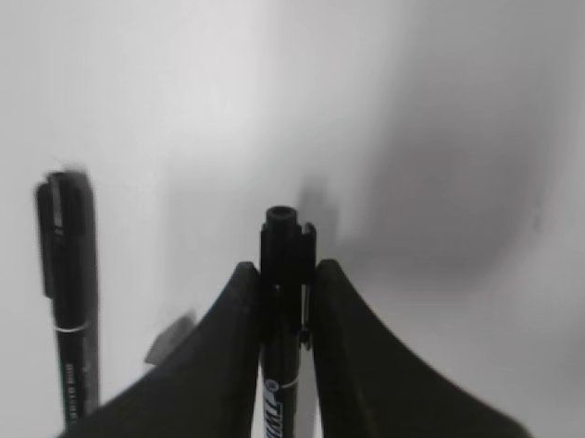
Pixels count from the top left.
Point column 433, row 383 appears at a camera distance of 70 mm.
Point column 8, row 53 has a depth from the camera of 120 mm.
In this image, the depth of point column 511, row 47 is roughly 115 mm.
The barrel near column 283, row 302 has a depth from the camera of 113 mm.
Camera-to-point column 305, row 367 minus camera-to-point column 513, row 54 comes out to 46 mm.
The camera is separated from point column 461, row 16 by 112 mm.
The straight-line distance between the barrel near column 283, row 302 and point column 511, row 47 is 87 mm.
